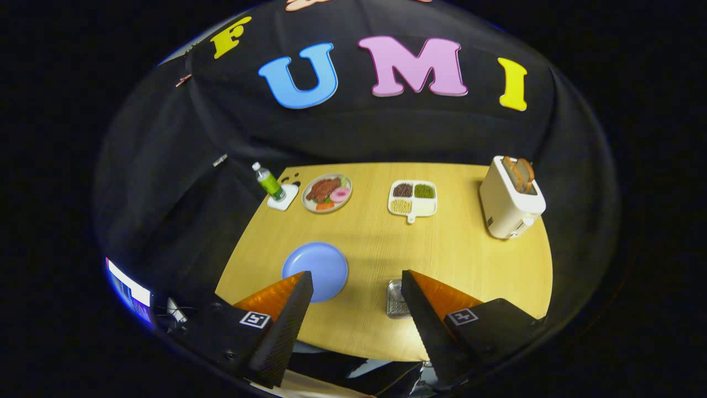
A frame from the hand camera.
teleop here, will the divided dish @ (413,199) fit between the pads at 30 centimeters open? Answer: yes
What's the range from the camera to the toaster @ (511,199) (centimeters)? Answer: 30.8 centimeters
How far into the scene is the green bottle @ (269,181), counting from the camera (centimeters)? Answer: 64.1 centimeters
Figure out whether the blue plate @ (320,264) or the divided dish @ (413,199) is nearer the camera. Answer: the blue plate
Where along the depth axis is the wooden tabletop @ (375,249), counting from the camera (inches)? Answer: 19.4 inches
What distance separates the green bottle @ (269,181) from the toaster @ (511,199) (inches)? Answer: 30.8 inches
